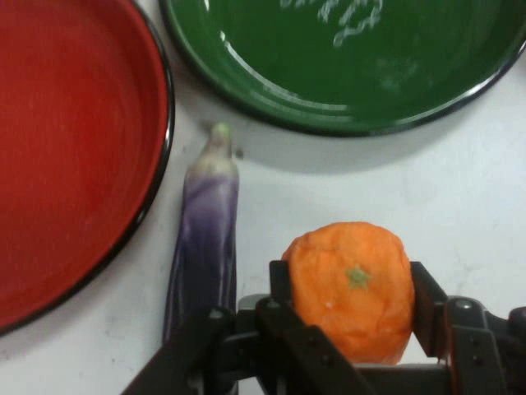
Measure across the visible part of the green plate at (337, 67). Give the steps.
Real size ≈ 16.7 cm
Edges: (194, 67), (509, 67)
Apparent size = 509 - 194 = 315 px
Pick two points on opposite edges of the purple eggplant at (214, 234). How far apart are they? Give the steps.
Real size ≈ 2.8 cm
Edges: (179, 231), (234, 236)
Apparent size = √((234 - 179)² + (236 - 231)²) = 55 px
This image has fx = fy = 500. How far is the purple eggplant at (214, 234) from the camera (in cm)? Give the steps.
Distance = focal length × real size / apparent size = 500 × 2.8 / 55 = 25.5 cm
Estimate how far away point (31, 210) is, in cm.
28.7
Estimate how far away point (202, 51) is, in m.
0.28
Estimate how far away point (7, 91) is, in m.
0.31
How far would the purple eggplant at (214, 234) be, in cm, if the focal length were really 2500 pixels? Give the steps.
Distance = focal length × real size / apparent size = 2500 × 2.8 / 55 = 127.3 cm
